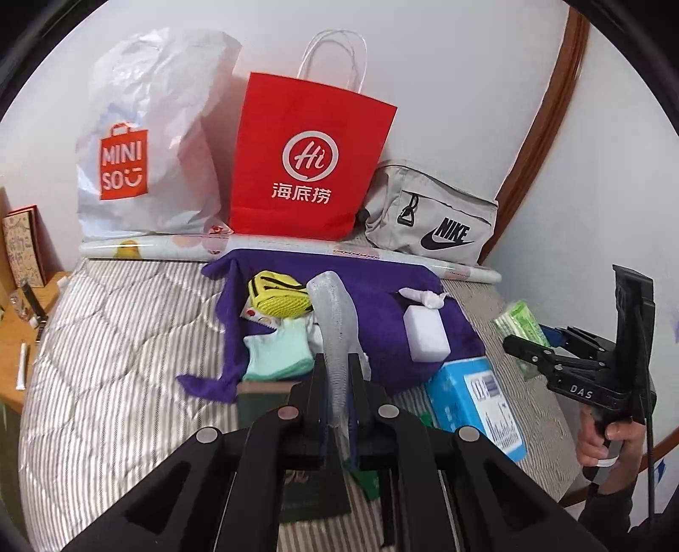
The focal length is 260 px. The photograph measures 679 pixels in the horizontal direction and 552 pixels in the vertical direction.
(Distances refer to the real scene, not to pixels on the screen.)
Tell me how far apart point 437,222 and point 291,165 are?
0.29m

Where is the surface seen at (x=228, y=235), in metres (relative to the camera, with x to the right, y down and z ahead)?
(-0.160, -0.089, 0.359)

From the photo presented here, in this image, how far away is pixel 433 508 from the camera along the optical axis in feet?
0.13

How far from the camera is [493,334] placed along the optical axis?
0.45 metres

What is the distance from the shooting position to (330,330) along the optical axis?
127 millimetres

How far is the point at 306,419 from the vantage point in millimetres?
74

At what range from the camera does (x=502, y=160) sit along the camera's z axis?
549mm

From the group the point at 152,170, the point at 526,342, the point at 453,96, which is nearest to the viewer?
the point at 526,342

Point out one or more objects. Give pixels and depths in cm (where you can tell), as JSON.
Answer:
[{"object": "purple towel", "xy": [381, 292], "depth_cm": 42.0}, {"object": "white shopping bag", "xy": [148, 140], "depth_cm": 21.4}, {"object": "thin white mesh pouch", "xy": [335, 322]}, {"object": "red paper bag", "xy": [310, 161], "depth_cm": 35.7}, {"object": "yellow pouch", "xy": [278, 295], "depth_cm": 24.7}, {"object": "knotted white wad", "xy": [424, 297], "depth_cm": 37.2}]

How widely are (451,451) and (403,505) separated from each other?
1.09 inches

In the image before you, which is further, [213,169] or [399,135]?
[399,135]

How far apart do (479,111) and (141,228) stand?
72.0 centimetres

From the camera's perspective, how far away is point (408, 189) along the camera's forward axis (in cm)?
44.6

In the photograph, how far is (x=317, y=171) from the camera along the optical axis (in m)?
0.37

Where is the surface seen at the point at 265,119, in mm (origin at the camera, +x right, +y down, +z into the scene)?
(-97, -242, 292)

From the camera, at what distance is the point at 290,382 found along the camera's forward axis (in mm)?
213

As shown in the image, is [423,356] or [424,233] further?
[424,233]

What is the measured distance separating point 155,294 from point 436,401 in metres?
0.39
